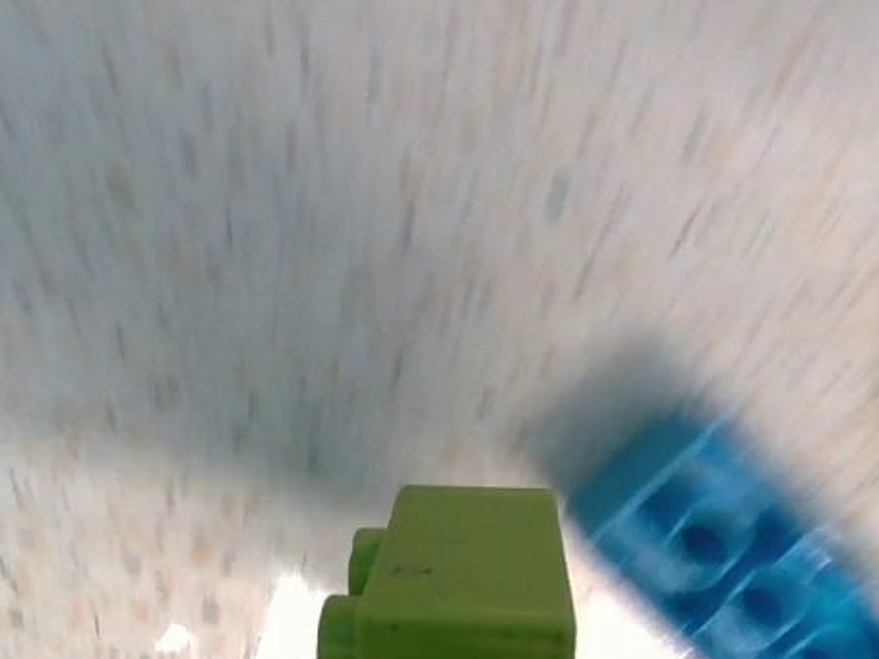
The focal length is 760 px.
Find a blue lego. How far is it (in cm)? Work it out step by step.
Location: (680, 514)
Edge pixels: (692, 642), (815, 532)
Apparent size = √((815 − 692)² + (642 − 532)²) = 165 px
Physical size ≈ 2.9 cm
Depth = focal length × physical size / apparent size = 760 × 2.9 / 165 = 13.4 cm
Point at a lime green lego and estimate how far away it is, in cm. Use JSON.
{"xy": [454, 640], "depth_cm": 6.8}
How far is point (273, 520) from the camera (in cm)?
14.8
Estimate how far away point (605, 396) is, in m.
0.144
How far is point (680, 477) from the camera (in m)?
0.127
